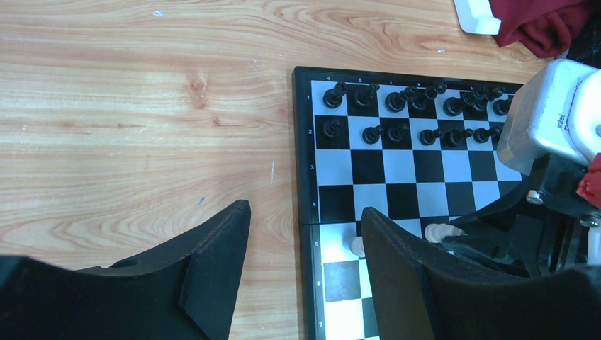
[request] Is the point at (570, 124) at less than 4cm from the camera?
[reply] no
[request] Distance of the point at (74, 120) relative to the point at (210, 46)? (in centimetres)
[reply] about 12.6cm
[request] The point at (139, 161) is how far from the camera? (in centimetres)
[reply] about 24.6cm
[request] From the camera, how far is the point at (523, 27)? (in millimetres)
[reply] about 347mm
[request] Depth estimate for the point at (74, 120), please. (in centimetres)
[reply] about 23.9cm
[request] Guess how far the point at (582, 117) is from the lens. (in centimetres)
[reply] about 10.6cm
